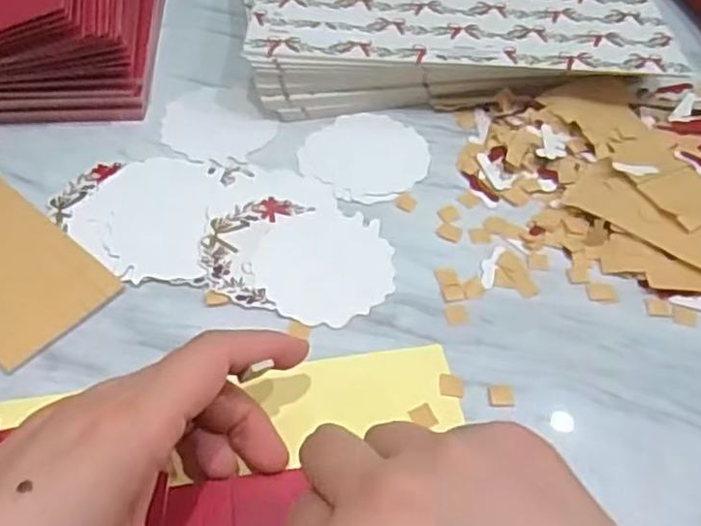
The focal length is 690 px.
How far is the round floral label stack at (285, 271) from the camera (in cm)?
34.5
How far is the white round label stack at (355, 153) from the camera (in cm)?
40.2
